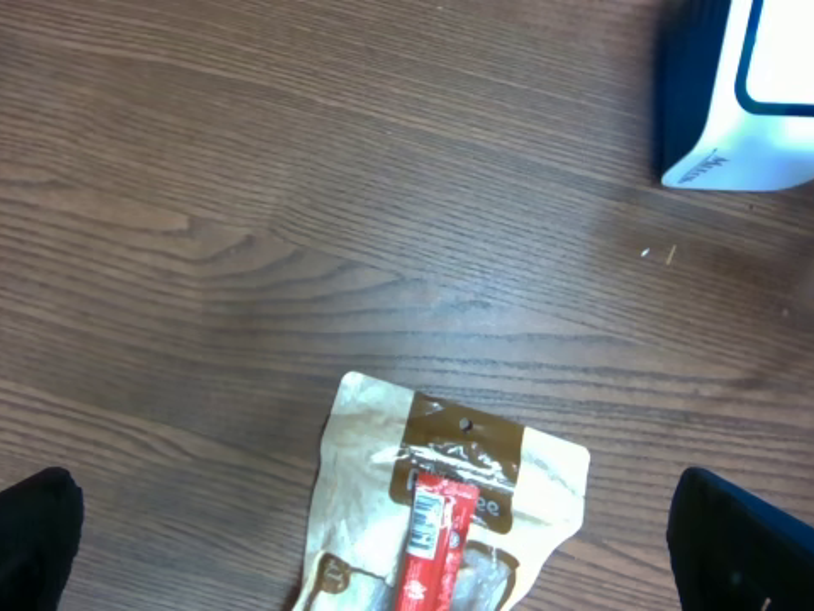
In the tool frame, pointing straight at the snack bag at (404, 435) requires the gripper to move down.
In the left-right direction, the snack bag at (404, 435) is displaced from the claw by 21 mm right.
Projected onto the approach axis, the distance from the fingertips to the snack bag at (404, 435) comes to 182 mm.
